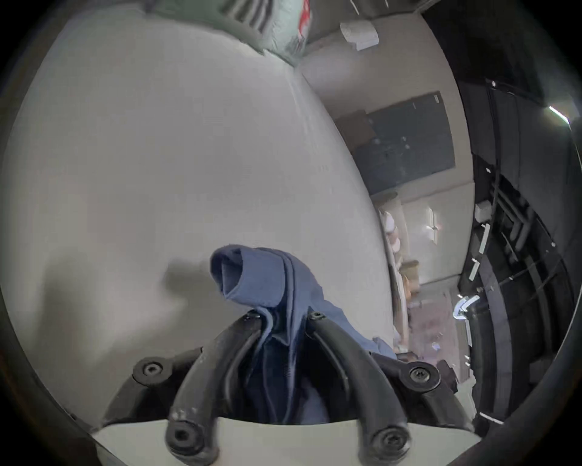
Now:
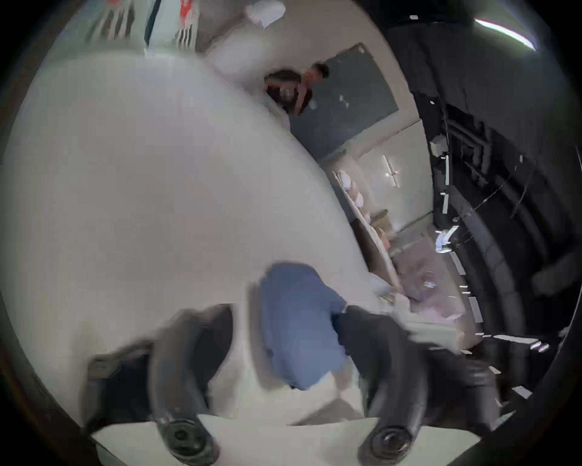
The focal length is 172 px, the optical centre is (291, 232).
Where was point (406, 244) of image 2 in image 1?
[425, 299]
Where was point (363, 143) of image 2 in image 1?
[414, 192]
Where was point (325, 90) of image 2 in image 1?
[392, 128]
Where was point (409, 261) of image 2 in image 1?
[423, 317]
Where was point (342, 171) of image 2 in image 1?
[388, 213]
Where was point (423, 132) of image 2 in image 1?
[473, 194]
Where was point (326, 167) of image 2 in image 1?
[375, 204]
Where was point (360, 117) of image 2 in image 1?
[418, 166]
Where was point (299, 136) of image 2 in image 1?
[357, 169]
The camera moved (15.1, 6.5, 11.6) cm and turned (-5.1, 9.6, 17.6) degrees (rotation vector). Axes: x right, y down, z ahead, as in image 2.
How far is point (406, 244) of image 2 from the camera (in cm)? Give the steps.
Same point in image 1: (425, 299)
Lens distortion: too large to triangulate
Depth ~ 603.2 cm
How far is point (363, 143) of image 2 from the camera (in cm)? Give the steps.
Same point in image 1: (414, 192)
Lens distortion: too large to triangulate
Depth ~ 287.1 cm
